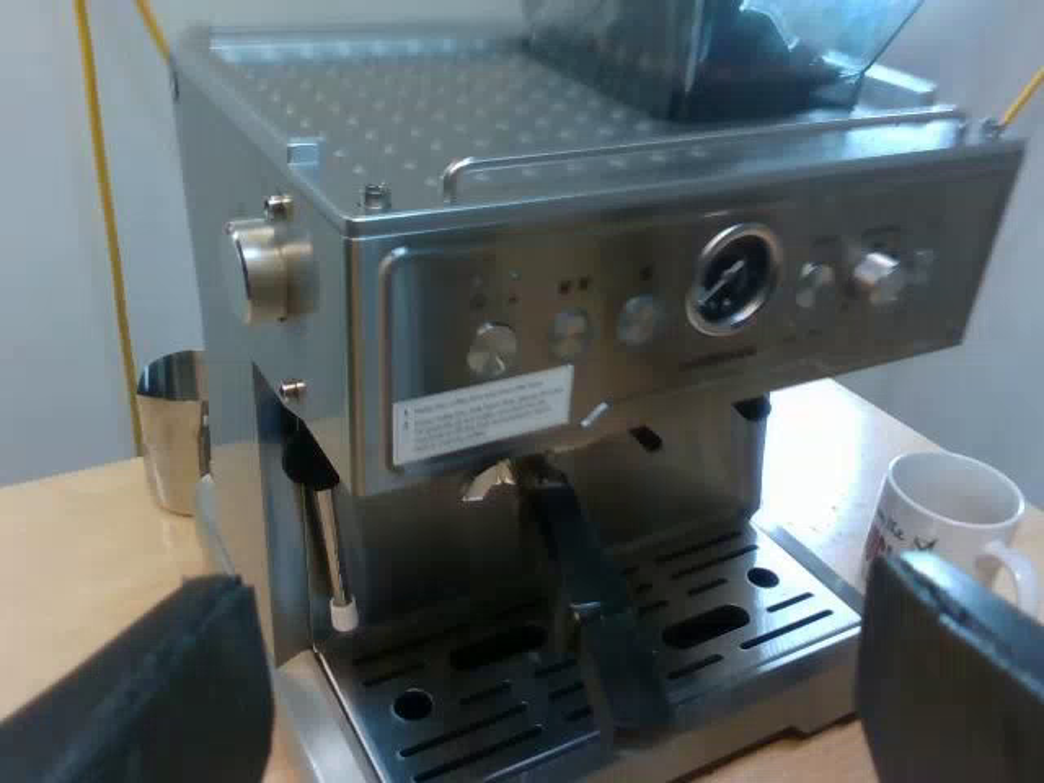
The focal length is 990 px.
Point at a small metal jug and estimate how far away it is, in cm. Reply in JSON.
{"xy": [172, 428], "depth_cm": 64.1}
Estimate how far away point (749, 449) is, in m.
0.60
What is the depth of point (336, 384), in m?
0.32
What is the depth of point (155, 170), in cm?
102.7
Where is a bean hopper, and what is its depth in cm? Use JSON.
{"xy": [718, 49], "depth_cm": 38.1}
